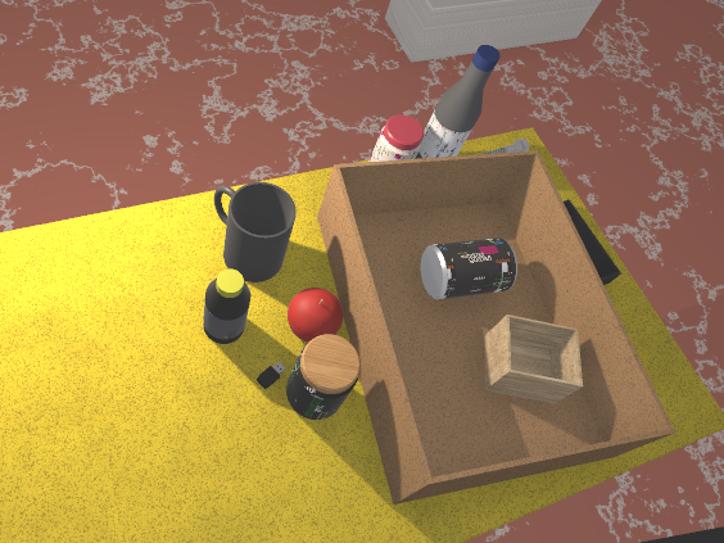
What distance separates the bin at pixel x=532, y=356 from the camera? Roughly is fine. 0.87m
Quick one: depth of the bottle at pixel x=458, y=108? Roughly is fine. 0.86m
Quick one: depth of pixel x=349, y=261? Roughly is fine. 0.79m
